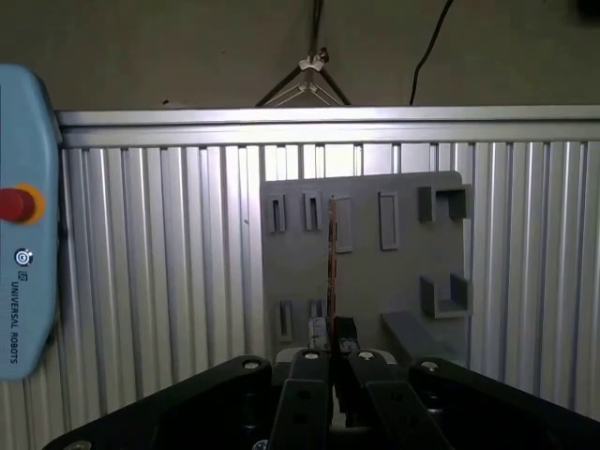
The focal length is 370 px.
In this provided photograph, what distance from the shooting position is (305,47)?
3.611 ft

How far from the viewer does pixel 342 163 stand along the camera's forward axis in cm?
37.9

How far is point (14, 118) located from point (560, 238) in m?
0.55

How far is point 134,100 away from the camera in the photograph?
1.11m

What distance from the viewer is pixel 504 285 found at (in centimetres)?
39.5

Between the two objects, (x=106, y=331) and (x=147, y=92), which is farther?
(x=147, y=92)

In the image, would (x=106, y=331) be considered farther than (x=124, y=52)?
No

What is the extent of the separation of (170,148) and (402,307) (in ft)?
0.95

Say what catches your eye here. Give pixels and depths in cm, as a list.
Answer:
- blue teach pendant [23,253]: 33.8 cm
- grey holder tray [374,282]: 38.3 cm

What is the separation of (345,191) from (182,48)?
97.0 cm

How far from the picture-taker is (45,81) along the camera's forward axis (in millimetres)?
1109

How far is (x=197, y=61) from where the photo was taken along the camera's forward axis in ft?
3.62

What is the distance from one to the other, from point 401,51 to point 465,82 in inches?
8.60

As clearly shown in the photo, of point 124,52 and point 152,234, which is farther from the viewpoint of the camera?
point 124,52

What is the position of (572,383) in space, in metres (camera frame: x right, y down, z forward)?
(0.300, 0.171, 0.405)

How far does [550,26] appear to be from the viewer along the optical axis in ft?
3.70

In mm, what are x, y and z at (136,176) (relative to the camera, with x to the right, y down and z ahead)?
(-167, -53, 376)

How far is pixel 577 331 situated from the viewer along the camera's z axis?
400 mm
